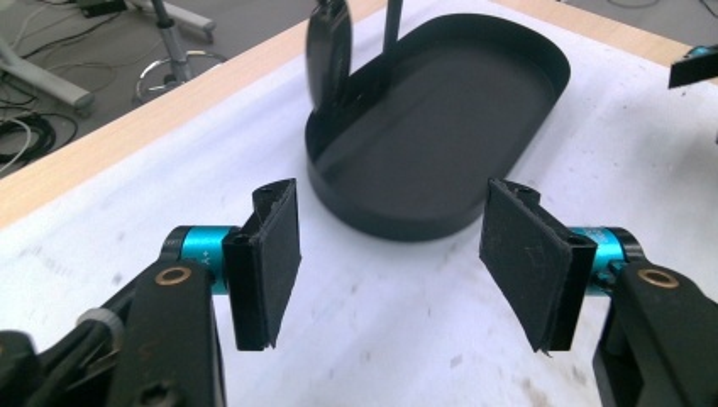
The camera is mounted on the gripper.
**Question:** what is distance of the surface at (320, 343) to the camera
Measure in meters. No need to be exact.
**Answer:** 0.21 m

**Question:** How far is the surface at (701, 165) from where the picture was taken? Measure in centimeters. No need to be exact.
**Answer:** 31 cm

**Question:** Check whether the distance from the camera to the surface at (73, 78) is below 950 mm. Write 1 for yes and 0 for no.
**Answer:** 0

